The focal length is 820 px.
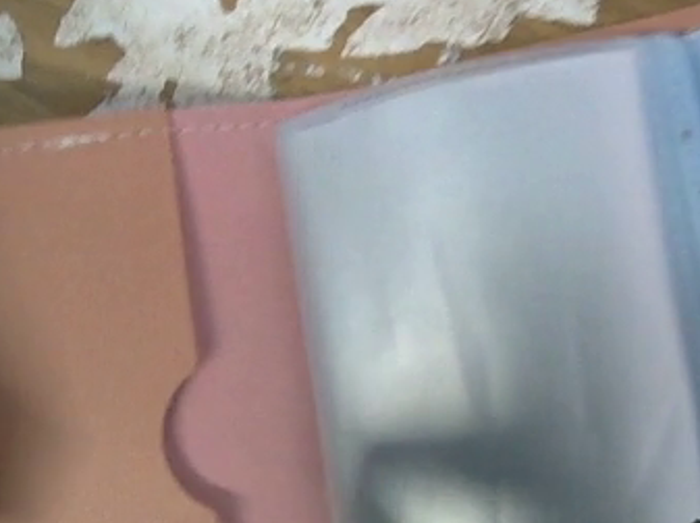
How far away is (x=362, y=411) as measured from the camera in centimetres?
11.8

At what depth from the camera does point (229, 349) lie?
130 mm

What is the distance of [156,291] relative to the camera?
0.13m

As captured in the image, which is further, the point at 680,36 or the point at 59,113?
the point at 59,113

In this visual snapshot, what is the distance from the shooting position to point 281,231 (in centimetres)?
13.4

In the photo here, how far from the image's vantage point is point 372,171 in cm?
12.2

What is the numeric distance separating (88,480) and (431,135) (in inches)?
2.90

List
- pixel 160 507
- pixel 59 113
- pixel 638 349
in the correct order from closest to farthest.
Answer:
pixel 638 349, pixel 160 507, pixel 59 113

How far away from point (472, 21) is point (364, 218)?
0.04 m

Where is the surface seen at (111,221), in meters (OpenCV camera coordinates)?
(-0.038, -0.006, 0.135)

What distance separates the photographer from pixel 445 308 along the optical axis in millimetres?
114

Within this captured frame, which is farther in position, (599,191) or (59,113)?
(59,113)

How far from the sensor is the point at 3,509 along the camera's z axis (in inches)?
5.07

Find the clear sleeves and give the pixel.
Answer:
(472, 428)

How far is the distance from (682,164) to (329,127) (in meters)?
0.05

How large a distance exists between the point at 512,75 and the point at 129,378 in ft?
0.24

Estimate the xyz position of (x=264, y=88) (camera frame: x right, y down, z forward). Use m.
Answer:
(-0.014, -0.029, 0.142)

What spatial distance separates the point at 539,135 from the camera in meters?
0.11
